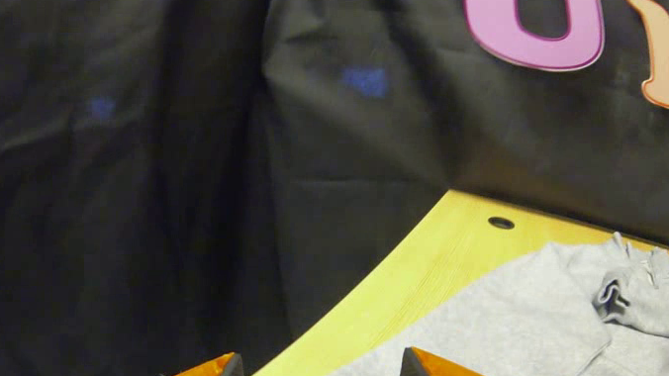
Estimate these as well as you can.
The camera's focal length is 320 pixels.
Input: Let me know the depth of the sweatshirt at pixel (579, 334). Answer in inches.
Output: 9
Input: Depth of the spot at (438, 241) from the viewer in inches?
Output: 19
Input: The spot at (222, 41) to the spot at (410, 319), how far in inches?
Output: 22
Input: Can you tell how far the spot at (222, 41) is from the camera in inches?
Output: 19
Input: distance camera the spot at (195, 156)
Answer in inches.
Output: 19
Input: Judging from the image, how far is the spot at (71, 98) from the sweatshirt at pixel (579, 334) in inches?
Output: 26
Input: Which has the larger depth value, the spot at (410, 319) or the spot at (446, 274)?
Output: spot at (446, 274)
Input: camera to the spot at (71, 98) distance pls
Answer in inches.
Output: 11
